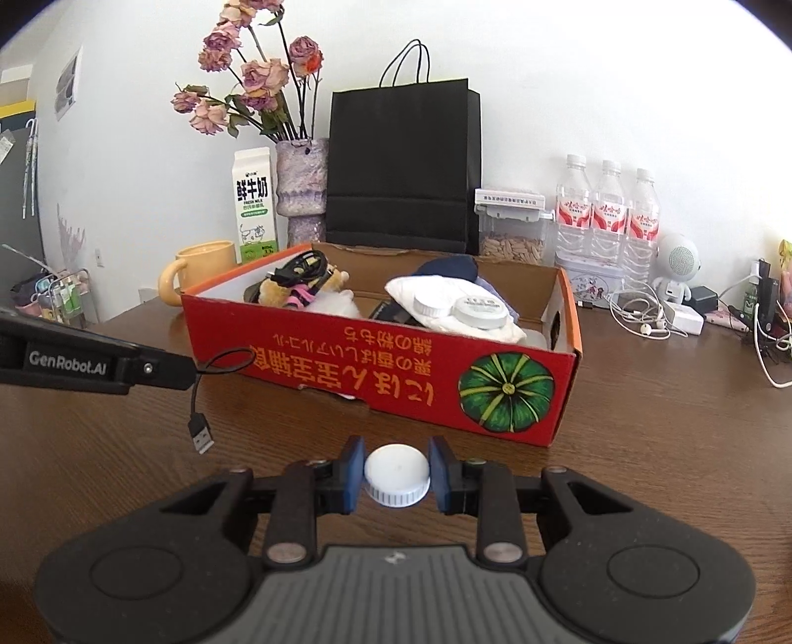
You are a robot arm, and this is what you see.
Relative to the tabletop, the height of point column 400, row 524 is 0 mm.
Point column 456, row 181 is 156 mm above the tabletop.
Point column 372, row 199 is 120 mm above the tabletop.
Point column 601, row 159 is 228 mm above the tabletop.
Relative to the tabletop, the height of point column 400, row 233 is 64 mm.
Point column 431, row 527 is 0 mm above the tabletop.
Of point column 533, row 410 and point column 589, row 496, point column 533, row 410 is lower.
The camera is 159 mm above the tabletop.
